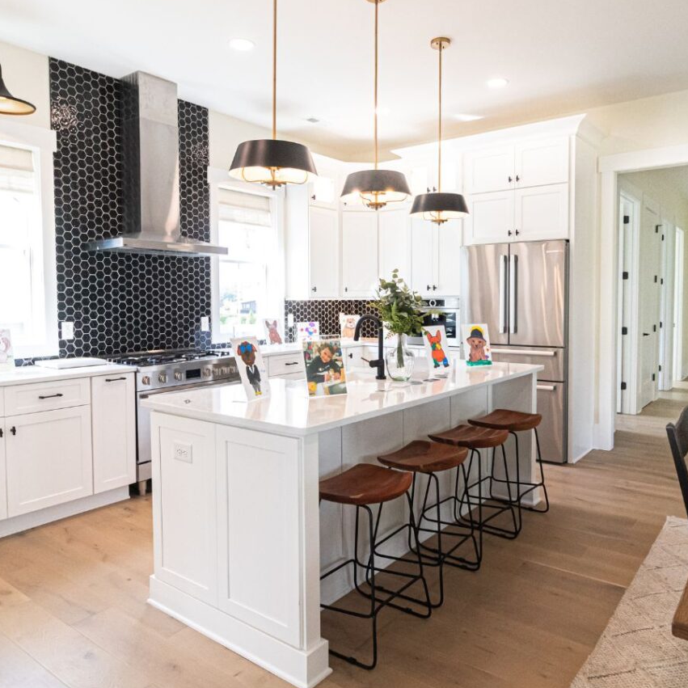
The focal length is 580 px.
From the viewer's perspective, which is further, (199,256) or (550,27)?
(199,256)

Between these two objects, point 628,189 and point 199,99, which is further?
point 628,189

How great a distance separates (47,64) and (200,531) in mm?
3410

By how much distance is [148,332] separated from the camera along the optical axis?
4.62m

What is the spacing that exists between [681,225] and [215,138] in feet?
23.9

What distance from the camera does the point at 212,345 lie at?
5141 millimetres

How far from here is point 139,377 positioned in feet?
13.0

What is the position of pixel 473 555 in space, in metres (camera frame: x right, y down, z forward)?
(0.68, 1.10, 3.02)

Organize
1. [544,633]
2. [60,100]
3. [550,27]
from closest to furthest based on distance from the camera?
[544,633] < [550,27] < [60,100]

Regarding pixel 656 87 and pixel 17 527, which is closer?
pixel 17 527

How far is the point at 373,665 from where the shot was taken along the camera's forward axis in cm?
211

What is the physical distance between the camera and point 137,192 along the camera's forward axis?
169 inches

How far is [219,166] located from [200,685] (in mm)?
4146

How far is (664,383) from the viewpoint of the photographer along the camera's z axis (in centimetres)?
817

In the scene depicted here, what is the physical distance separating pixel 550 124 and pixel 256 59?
7.52 feet

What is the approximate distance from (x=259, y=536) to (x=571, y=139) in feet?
12.6

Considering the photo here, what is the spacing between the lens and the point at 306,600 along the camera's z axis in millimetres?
2019

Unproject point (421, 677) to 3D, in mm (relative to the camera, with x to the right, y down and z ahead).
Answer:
(274, 1171, 2050)

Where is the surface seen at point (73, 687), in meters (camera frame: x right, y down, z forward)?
(-0.92, 1.17, 2.05)

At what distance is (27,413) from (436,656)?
103 inches

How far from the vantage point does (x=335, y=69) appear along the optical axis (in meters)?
4.15

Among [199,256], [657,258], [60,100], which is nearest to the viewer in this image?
[60,100]

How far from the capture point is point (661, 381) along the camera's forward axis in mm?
8066
